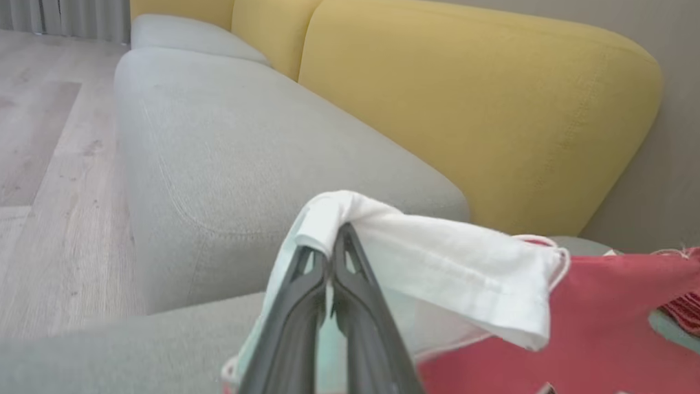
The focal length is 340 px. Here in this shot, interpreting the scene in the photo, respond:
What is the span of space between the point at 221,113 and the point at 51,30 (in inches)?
113.23

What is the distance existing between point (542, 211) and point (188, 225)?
61.5 cm

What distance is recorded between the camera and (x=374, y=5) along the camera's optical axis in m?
1.031

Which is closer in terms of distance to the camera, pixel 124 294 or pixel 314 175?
pixel 314 175

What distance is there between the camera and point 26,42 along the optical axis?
2.008m

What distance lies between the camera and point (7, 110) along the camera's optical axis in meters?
1.154

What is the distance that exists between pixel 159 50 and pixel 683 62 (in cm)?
133.3

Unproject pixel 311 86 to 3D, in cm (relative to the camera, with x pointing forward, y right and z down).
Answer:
(129.7, -15.0, -42.6)

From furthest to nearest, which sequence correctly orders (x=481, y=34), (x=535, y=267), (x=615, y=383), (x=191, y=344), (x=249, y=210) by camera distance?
1. (x=481, y=34)
2. (x=249, y=210)
3. (x=615, y=383)
4. (x=191, y=344)
5. (x=535, y=267)

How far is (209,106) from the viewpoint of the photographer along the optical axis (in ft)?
2.112

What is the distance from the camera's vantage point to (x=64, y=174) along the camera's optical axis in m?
0.909

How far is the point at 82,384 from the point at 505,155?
679mm

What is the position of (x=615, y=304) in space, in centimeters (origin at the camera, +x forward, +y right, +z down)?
(26.2, 20.3, 8.3)

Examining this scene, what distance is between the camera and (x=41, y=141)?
3.395ft

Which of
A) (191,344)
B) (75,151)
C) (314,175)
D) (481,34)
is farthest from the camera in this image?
(75,151)

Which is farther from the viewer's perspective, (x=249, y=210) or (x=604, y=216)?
(x=604, y=216)

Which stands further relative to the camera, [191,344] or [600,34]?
[600,34]

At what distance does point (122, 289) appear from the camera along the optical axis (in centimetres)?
63.3

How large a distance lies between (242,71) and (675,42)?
3.308 feet

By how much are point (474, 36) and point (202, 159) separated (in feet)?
1.990

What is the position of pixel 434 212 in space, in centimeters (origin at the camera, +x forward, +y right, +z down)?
(57.8, 14.3, 2.6)

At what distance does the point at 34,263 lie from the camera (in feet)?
2.050

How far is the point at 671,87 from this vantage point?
2.236 ft
